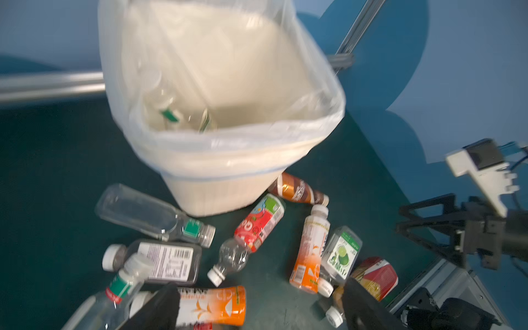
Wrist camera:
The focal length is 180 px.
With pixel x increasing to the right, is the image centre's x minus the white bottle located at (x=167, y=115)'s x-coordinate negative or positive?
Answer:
Positive.
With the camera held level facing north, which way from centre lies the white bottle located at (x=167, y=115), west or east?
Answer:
West.
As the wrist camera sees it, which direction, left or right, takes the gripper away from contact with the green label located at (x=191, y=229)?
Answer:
Right.
